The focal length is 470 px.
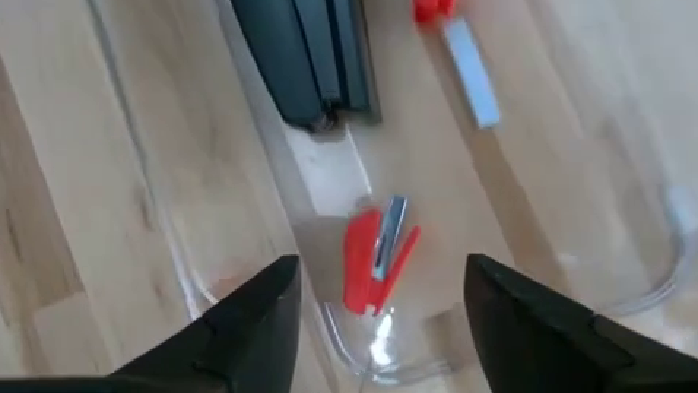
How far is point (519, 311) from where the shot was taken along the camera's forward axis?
0.08 m

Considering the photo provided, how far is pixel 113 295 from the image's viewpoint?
0.20m

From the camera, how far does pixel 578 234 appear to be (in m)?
0.18

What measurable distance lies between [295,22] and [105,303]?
14.5 cm

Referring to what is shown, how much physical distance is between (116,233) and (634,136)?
0.701ft

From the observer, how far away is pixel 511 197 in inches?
7.19

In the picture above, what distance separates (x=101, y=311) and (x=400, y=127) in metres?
0.15

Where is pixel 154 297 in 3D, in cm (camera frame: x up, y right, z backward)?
(-4.3, -8.4, -20.2)

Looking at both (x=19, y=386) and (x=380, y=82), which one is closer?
(x=19, y=386)

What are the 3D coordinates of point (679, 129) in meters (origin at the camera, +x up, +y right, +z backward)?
(0.025, 0.122, -0.174)

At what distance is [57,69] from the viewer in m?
0.21

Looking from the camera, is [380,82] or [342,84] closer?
[342,84]

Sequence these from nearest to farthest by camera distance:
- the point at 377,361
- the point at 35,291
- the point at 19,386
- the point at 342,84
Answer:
the point at 19,386 < the point at 342,84 < the point at 377,361 < the point at 35,291

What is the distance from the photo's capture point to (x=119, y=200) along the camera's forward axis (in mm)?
205

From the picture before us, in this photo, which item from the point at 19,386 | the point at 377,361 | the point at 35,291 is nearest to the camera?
the point at 19,386

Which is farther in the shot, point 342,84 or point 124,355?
point 124,355

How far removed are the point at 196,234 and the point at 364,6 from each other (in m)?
0.12

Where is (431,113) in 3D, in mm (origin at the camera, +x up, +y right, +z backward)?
(33, 32, -187)

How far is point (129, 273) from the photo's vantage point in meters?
0.20

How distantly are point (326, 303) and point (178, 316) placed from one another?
0.211ft

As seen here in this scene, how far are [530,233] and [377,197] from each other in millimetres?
60

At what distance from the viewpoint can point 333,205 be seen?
7.55 inches

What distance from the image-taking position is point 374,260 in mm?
173
